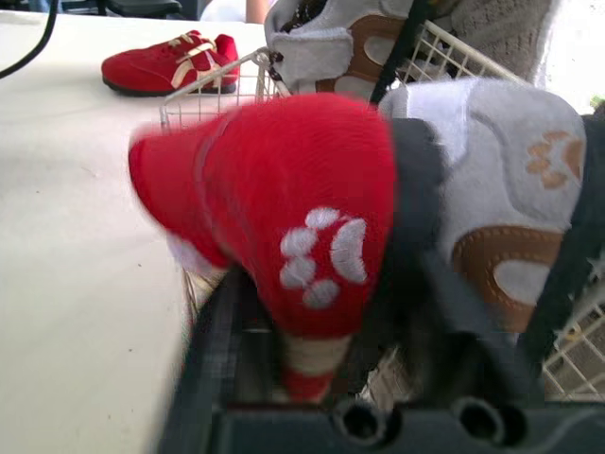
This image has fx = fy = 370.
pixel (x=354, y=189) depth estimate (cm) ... 6
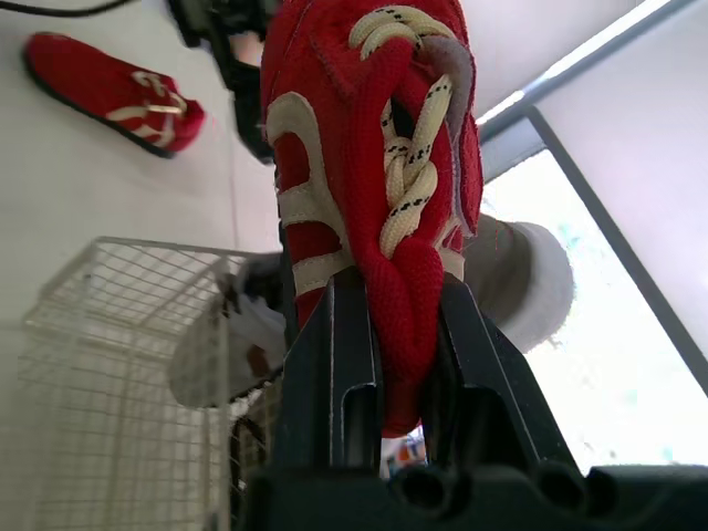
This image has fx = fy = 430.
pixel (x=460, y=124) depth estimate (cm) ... 9
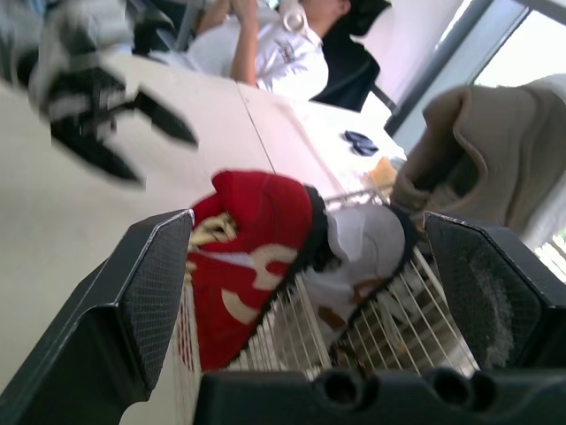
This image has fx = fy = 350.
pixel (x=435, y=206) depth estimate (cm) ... 22
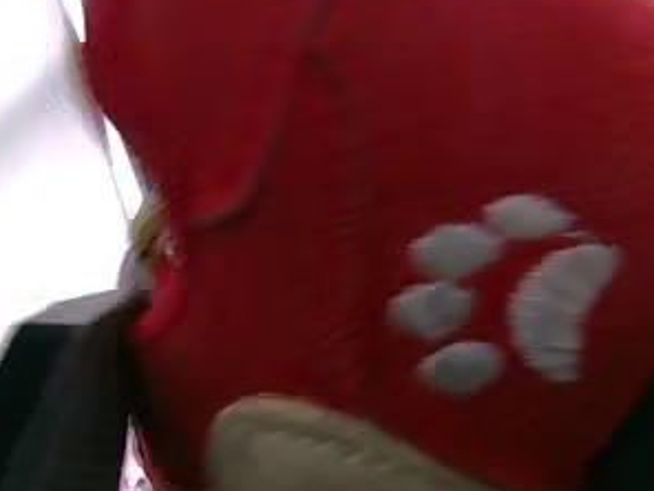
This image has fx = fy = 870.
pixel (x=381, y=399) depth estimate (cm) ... 8
